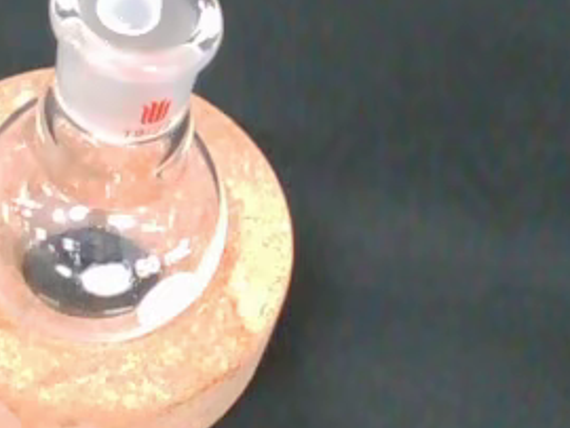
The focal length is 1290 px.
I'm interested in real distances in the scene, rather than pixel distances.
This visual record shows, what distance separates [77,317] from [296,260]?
67mm

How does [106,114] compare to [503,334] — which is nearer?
[106,114]

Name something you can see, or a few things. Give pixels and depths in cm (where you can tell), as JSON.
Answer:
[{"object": "cork ring stand", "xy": [89, 395]}, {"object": "round-bottom flask", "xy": [102, 205], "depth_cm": 22.8}]

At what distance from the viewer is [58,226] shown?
0.231 m

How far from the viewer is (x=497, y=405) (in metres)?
0.278

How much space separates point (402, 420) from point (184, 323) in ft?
0.194

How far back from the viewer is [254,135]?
0.302 m

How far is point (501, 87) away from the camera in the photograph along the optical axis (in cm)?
32.5

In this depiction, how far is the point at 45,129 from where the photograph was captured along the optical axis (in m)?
0.218

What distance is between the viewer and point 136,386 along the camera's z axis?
0.232m

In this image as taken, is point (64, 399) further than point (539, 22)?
No

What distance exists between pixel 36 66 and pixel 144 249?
0.275ft

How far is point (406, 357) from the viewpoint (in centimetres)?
28.0

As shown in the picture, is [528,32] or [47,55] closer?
[47,55]

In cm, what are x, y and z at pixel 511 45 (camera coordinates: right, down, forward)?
(5.8, -4.3, 33.3)

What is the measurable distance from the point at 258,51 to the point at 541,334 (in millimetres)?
95

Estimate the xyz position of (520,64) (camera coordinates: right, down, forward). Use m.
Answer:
(0.059, -0.038, 0.330)

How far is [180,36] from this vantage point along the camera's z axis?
197 millimetres
